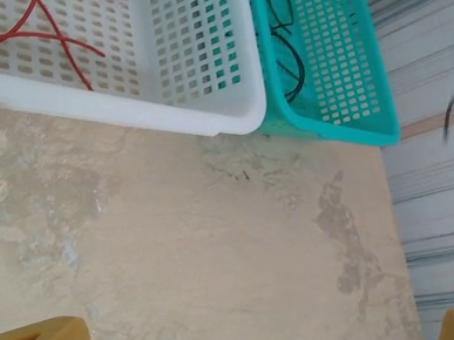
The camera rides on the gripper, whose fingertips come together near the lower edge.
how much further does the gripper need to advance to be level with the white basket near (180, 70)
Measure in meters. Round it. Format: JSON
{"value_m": 0.33}
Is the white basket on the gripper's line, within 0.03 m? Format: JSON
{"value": false}
